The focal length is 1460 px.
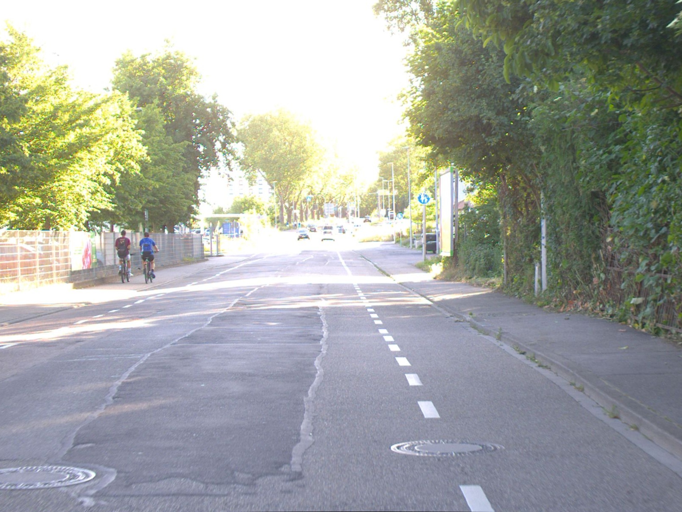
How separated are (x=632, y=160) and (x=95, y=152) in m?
20.6

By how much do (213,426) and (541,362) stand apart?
19.5ft

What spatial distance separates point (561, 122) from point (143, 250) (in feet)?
99.8

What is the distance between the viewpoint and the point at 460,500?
8.04 m

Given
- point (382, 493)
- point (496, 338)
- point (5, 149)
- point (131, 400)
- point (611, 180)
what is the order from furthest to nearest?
point (5, 149), point (611, 180), point (496, 338), point (131, 400), point (382, 493)

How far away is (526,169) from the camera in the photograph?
29.4 m

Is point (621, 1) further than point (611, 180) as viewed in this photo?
No

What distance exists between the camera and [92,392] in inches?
525

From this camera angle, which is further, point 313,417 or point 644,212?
point 644,212

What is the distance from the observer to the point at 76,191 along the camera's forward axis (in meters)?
38.8

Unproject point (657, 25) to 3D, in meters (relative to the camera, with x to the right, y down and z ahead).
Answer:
(2.74, -1.98, 12.62)

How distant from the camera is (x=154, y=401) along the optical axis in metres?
12.4

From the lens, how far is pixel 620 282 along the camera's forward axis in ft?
72.5

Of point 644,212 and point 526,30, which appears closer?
point 526,30

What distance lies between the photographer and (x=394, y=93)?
99.9 feet

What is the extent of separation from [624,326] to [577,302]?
15.8 ft

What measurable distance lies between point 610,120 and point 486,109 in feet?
13.6

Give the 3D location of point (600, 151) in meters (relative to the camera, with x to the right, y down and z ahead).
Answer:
(4.04, -1.62, 22.67)

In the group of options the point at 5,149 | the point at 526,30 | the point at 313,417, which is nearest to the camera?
the point at 313,417

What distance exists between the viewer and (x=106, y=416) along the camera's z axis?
11573 mm

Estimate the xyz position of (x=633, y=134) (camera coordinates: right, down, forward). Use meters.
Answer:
(4.17, -1.72, 20.75)

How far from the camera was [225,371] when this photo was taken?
1468 cm

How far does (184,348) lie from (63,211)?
91.3 feet
